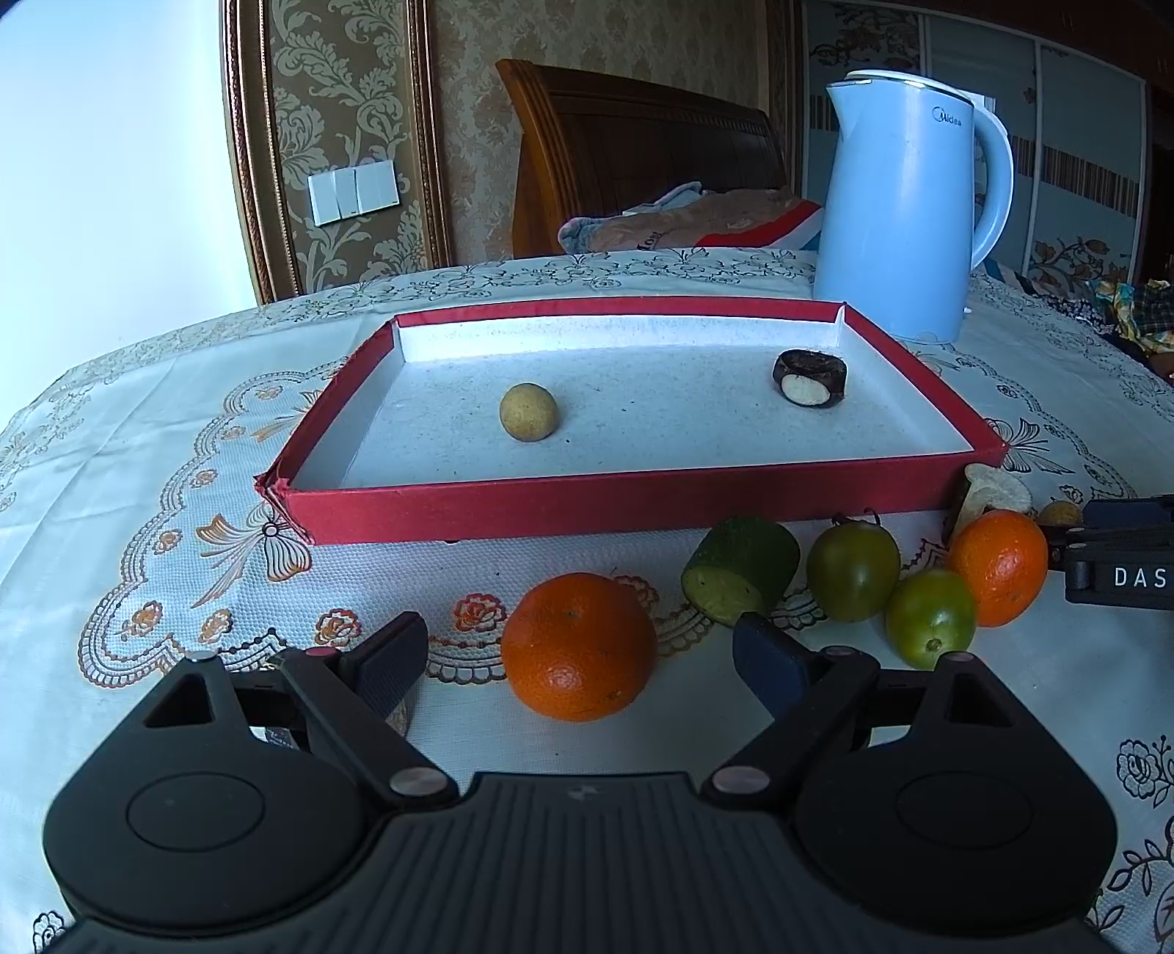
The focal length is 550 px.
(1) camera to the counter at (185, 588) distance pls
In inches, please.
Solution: about 7.5 inches
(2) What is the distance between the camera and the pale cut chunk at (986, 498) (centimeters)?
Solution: about 17.7 centimeters
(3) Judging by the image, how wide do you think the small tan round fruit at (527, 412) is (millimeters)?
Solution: about 29 millimeters
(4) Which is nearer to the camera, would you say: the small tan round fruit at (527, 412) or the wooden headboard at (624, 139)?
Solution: the small tan round fruit
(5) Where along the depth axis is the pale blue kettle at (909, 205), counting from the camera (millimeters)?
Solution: about 341 millimeters
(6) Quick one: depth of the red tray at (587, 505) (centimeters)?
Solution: about 19.9 centimeters
